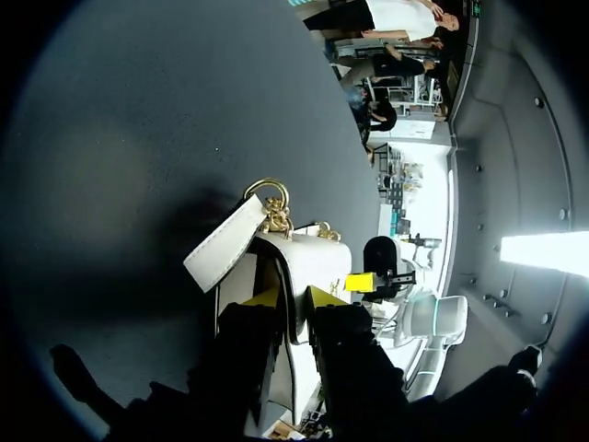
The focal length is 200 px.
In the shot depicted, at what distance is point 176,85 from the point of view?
0.254 ft

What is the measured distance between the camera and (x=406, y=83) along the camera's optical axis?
2.59 metres

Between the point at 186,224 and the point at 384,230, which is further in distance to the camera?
the point at 384,230

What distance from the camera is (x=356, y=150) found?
50.6cm

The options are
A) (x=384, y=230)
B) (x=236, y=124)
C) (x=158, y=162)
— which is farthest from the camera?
(x=384, y=230)

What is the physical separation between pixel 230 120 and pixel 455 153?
638.2 centimetres

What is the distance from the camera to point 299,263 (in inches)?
4.44

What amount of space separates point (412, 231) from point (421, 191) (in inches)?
46.90

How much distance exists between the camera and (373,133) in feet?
14.16

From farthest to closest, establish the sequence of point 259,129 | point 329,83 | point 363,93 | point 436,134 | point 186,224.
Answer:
point 436,134 > point 363,93 > point 329,83 > point 259,129 > point 186,224

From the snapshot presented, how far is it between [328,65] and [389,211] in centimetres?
153.6

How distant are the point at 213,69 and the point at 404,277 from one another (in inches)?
13.74

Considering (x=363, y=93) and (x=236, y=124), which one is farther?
(x=363, y=93)

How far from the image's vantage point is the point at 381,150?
4969mm

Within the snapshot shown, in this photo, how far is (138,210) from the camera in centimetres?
7.4

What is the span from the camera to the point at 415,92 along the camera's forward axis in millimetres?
2654

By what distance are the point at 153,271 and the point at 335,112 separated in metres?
0.37

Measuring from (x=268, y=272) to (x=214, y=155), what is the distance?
0.268ft

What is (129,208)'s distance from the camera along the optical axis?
6.9 cm

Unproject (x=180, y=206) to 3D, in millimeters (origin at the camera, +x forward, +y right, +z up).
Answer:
(97, -64, 7)

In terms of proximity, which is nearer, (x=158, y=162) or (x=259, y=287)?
(x=158, y=162)

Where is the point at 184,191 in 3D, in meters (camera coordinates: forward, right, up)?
(0.098, -0.063, 0.016)

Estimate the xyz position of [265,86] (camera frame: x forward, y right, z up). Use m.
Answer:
(0.147, -0.026, 0.122)
